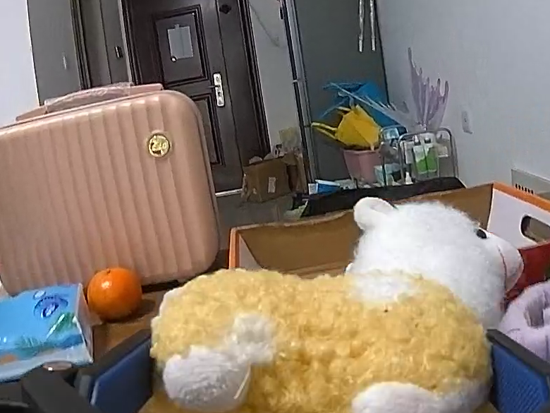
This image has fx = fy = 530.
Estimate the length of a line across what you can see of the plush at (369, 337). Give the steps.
True size: about 8.3 cm
Opposite edges: (152, 336), (486, 339)
Size in the image = sqrt((486 - 152)^2 + (339 - 336)^2) = 334 px
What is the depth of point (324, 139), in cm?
315.7
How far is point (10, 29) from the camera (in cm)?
235.0
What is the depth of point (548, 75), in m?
1.373
